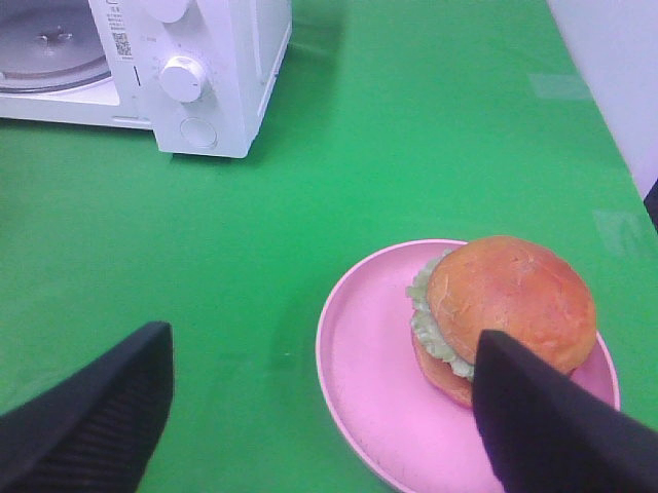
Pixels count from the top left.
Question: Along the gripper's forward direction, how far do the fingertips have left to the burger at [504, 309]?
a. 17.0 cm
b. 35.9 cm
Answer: a. 17.0 cm

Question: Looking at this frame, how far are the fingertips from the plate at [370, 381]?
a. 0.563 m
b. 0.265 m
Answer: b. 0.265 m

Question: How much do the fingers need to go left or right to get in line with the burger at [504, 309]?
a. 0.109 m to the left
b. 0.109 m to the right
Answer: b. 0.109 m to the right

